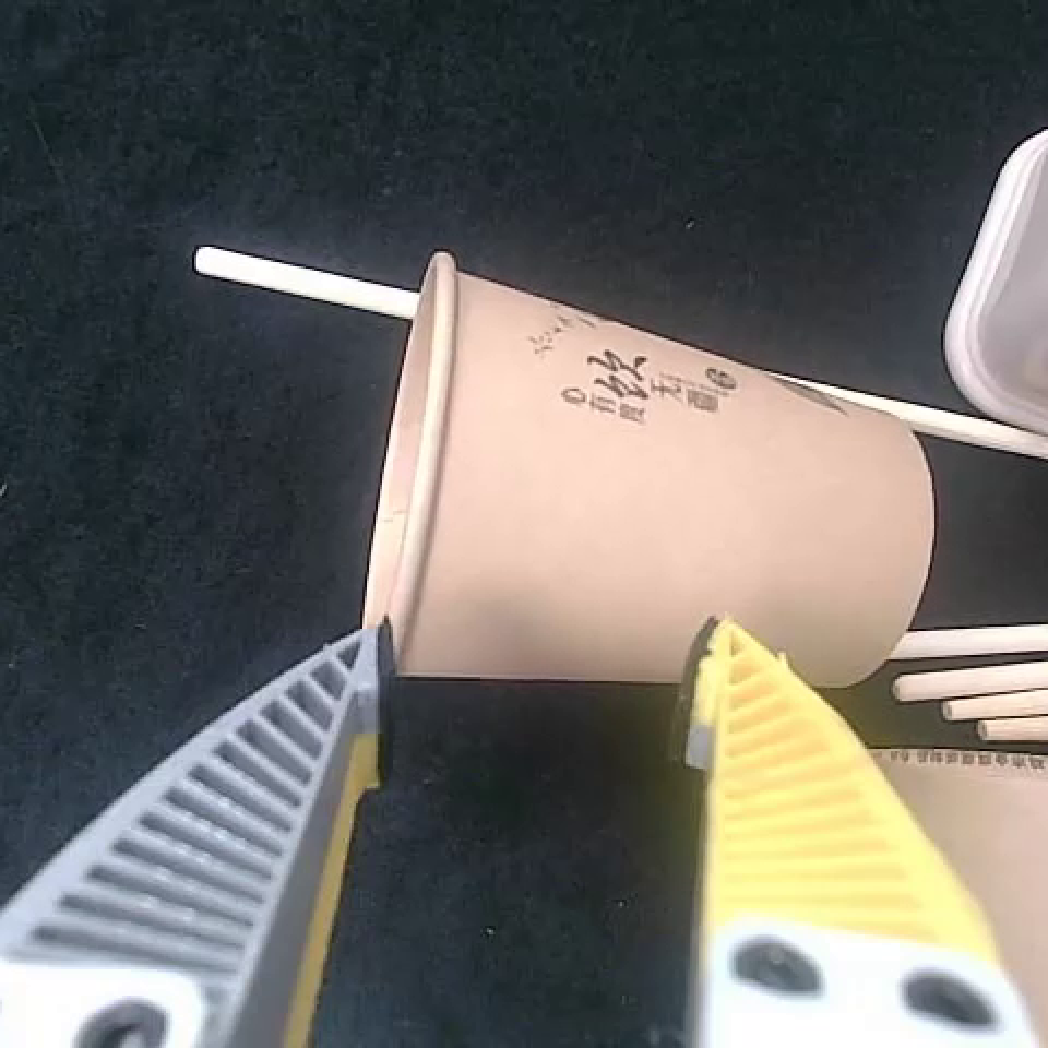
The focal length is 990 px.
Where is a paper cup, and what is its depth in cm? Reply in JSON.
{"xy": [599, 485], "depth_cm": 14.7}
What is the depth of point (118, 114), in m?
0.229
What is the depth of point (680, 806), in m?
0.207
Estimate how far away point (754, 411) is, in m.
0.162
